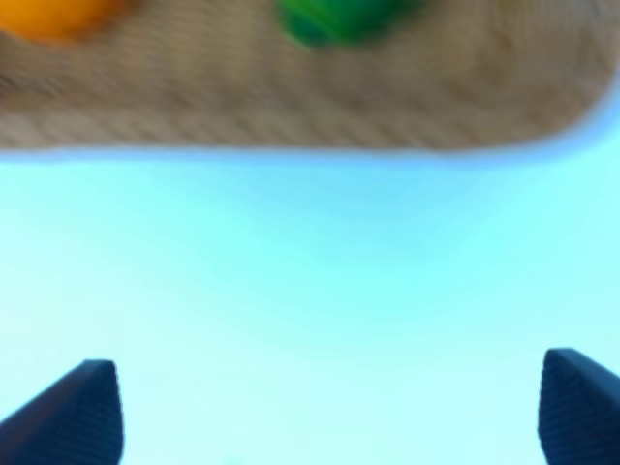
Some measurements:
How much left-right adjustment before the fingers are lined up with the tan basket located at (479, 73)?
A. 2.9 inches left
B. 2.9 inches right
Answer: B
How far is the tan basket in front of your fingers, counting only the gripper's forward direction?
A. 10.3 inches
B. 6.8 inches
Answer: B
